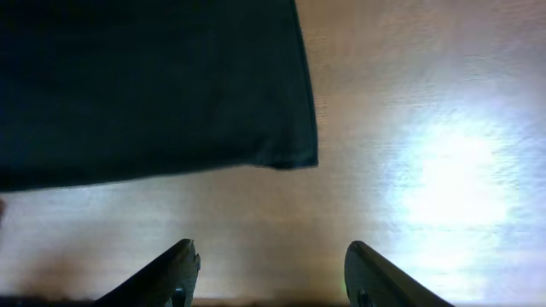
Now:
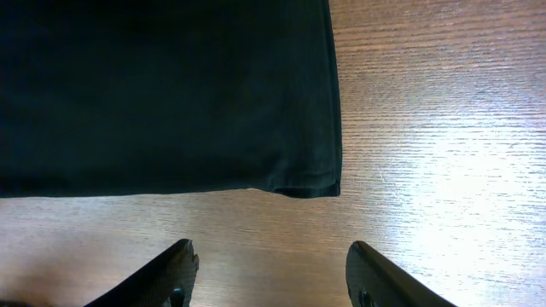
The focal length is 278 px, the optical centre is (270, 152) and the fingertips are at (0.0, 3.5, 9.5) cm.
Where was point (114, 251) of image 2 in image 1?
[125, 235]
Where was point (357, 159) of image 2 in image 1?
[328, 134]
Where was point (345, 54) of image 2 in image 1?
[313, 52]
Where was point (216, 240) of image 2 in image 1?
[215, 217]
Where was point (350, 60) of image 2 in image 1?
[317, 56]
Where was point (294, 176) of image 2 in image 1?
[279, 152]
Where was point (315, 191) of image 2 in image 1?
[297, 163]
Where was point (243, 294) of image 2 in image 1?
[242, 266]
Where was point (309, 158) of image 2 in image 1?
[291, 136]
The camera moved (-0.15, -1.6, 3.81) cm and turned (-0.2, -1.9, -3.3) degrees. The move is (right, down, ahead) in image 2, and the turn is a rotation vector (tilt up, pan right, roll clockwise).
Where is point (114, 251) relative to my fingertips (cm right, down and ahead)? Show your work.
In image 1: (125, 235)
Lens distortion: small
Corrected for the turn = (125, 235) rotated by (0.2, 1.9, 3.3) degrees = (132, 224)
Disparity in y = 224 - 251 = -27 px
Pixels from centre = 224 - 152 = 72 px
Depth = (focal length * move down - pixels from centre * move ahead) / disparity = (278 * (-1.6) - 72 * 3.81) / (-27) = (-444.8 - 274.32) / (-27) = -719.12 / (-27) = 26.6 cm
Right of the camera ~ -15.1 cm
Down from the camera ~ 9.6 cm
From the fingertips = (right, down, depth) - fingertips = (-15.1, 9.6, 26.6) - (0.0, 3.5, 9.5) = (-15.1, 6.1, 17.1) cm
Between the fingers? no
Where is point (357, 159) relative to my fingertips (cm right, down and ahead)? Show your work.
In image 1: (328, 134)
Lens distortion: small
Corrected for the turn = (328, 134) rotated by (0.2, 1.9, 3.3) degrees = (339, 137)
Disparity in y = 137 - 159 = -22 px
Pixels from centre = 137 - 152 = -15 px
Depth = (focal length * move down - pixels from centre * move ahead) / disparity = (278 * (-1.6) - (-15) * 3.81) / (-22) = (-444.8 - (-57.15)) / (-22) = -387.65 / (-22) = 17.6 cm
Right of the camera = (x - centre x) * depth / focal length = (357 - 270) * 17.6 / 278 = 5.5 cm
Down from the camera = (y - centre y) * depth / focal length = (159 - 152) * 17.6 / 278 = 0.4 cm
From the fingertips = (right, down, depth) - fingertips = (5.5, 0.4, 17.6) - (0.0, 3.5, 9.5) = (5.5, -3.1, 8.1) cm
Between the fingers? no
